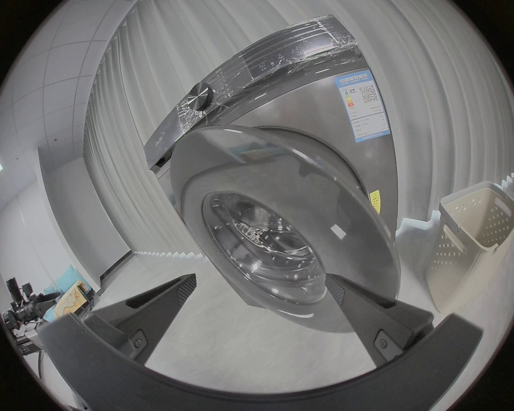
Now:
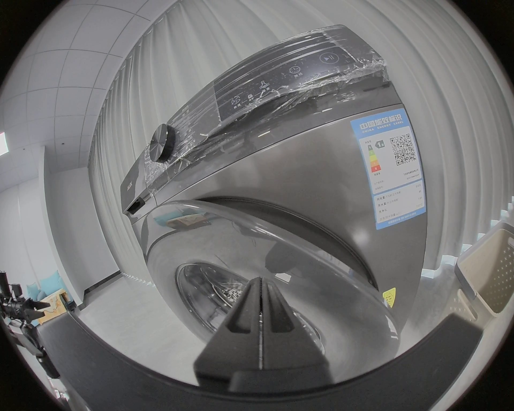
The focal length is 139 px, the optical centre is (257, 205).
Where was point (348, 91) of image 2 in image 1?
[332, 60]
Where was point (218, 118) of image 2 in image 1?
[250, 76]
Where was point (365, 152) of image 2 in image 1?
[343, 95]
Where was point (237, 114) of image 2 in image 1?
[264, 74]
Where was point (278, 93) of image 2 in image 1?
[290, 62]
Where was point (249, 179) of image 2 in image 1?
[274, 114]
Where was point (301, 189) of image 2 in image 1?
[307, 118]
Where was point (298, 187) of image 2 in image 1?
[305, 117]
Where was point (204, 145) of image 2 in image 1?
[240, 95]
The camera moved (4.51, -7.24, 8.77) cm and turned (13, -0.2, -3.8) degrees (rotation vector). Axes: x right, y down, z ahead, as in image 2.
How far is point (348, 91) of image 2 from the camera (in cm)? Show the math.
In image 1: (332, 60)
Lens distortion: too large to triangulate
Depth by eye: about 9.1 cm
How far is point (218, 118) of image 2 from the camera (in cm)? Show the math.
In image 1: (250, 76)
Lens distortion: too large to triangulate
Depth by eye: about 13.6 cm
